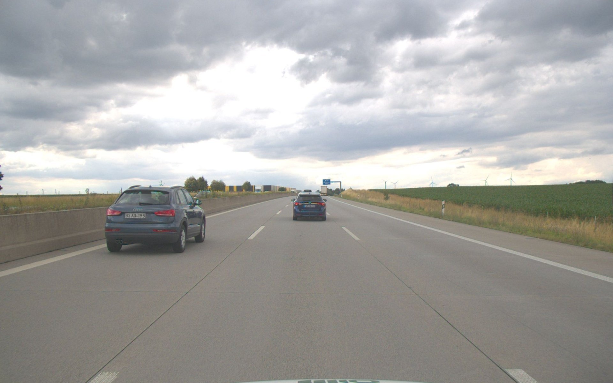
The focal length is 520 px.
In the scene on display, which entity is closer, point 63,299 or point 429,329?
point 429,329

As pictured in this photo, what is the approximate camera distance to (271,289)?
26.3 ft

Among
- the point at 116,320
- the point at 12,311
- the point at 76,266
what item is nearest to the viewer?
the point at 116,320

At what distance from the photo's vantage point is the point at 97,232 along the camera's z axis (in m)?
9.69

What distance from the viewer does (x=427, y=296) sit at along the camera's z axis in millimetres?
7654

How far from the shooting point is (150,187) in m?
10.6

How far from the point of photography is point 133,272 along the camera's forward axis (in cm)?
958

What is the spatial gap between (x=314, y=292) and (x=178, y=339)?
2930mm

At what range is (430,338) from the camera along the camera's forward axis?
18.1 ft

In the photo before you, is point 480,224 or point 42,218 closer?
point 42,218

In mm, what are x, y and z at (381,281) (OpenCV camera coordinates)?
(1207, 1526, 8913)

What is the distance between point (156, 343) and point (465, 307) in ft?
13.3

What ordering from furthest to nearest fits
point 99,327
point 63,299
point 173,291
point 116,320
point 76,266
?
1. point 76,266
2. point 173,291
3. point 63,299
4. point 116,320
5. point 99,327

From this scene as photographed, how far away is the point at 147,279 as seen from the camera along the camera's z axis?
28.8ft

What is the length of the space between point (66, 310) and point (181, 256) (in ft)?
17.7

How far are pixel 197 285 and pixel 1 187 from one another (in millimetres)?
63749

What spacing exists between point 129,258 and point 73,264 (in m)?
1.43

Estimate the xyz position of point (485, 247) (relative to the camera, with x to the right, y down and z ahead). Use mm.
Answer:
(4974, 1609, 14758)

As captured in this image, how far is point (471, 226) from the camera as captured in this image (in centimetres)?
2401

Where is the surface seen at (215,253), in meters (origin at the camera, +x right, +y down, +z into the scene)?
(-2.34, 1.50, 12.54)

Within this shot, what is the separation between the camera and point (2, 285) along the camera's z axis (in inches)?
323

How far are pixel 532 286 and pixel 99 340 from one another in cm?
669

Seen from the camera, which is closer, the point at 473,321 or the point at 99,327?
the point at 99,327
